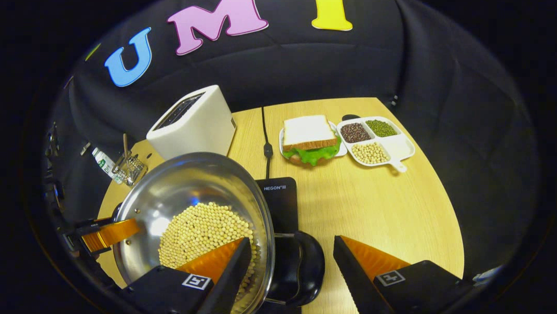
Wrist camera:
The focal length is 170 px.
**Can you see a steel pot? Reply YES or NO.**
YES.

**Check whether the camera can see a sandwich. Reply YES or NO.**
YES.

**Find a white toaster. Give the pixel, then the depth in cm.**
(193, 125), 27.5 cm

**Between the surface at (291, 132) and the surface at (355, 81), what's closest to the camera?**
I'd say the surface at (291, 132).

